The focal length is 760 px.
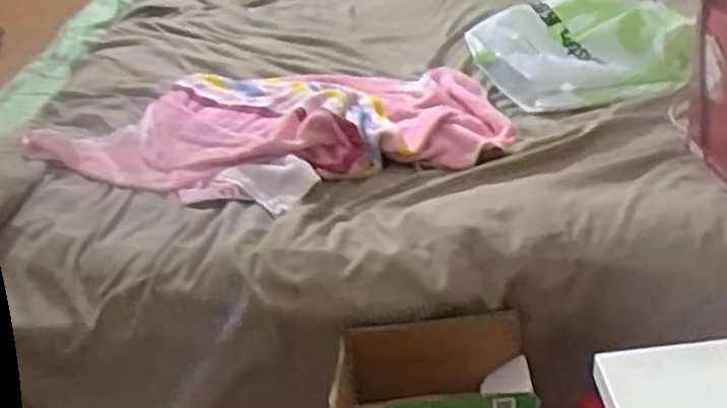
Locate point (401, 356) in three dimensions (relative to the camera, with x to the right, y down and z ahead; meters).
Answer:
(0.040, 0.162, 0.808)

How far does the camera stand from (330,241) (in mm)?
846

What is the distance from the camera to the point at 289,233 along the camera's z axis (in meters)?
0.86

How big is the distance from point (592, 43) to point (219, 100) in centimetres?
56.3

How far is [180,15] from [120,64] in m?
0.24

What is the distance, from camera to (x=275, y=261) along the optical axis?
0.82 meters

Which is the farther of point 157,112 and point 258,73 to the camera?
point 258,73

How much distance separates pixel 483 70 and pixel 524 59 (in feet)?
0.27

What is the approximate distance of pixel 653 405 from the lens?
49.6 cm

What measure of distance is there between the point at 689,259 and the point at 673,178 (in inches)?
5.56

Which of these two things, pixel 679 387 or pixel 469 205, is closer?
pixel 679 387

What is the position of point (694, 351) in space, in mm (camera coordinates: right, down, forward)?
(223, 100, 517)

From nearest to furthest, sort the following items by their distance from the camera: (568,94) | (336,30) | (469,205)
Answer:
(469,205) < (568,94) < (336,30)

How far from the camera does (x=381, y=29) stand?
151.3cm

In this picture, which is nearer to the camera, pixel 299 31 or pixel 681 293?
pixel 681 293

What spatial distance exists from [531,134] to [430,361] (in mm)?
376

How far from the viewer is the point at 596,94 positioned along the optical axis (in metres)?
1.09

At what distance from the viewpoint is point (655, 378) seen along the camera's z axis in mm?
509

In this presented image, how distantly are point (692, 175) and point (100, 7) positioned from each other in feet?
4.52

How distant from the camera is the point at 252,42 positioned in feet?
4.87

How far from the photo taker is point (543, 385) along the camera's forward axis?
80.6 centimetres

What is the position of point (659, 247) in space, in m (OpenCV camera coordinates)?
(0.300, 0.044, 0.775)

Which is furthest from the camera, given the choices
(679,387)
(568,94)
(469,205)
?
(568,94)
